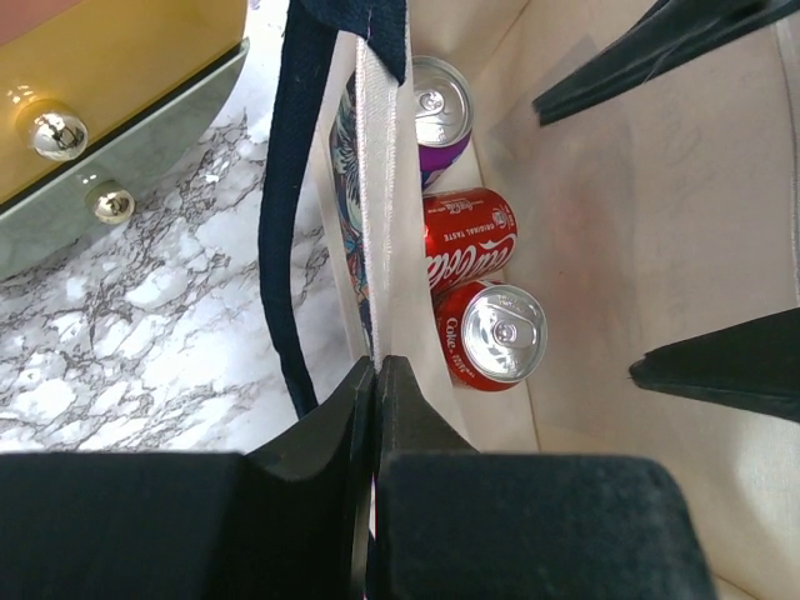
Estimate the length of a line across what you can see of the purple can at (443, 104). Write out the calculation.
Actual span ≈ 6.0 cm
Edges: (441, 60), (447, 169)
Span in pixels = √((447 − 441)² + (169 − 60)²) = 109 px
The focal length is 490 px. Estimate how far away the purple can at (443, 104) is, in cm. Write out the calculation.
Depth = focal length × actual span ÷ span in pixels = 490 × 6.0 ÷ 109 = 27.0 cm
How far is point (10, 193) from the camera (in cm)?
21.6
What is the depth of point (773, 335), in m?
0.130
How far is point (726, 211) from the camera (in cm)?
23.2
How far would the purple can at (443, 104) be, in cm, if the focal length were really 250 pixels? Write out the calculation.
Depth = focal length × actual span ÷ span in pixels = 250 × 6.0 ÷ 109 = 13.8 cm
